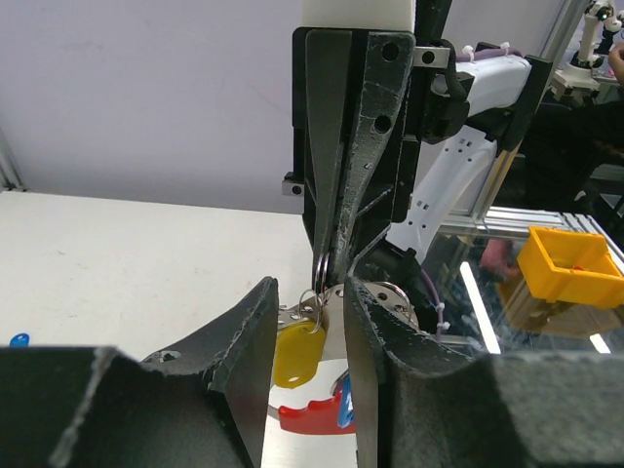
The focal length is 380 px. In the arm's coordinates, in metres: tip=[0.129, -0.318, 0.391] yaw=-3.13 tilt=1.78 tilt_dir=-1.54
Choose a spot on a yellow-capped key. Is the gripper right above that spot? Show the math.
Yellow-capped key: at (297, 346)
Where the gripper would land: (309, 313)
Gap right in the picture ≈ -0.004 m
Gap up in the picture ≈ -0.011 m
Picture right, in the arm's axes = (cos(yaw), sin(yaw)) = (cos(-3.13), sin(-3.13)) = (-1.000, -0.012)
Picture up, in the arm's axes = (-sin(yaw), cos(yaw)) = (0.012, -1.000)
Move = gap right × picture right + gap up × picture up = -0.004 × (-1.000, -0.012) + (-0.011) × (0.012, -1.000) = (0.004, 0.011) m
Target = tip + move = (0.129, -0.318) + (0.004, 0.011) = (0.133, -0.307) m
Length of the move = √(0.004² + 0.011²) = 0.012 m
Lined up (within 0.02 m)? 0.012 < 0.02, so yes
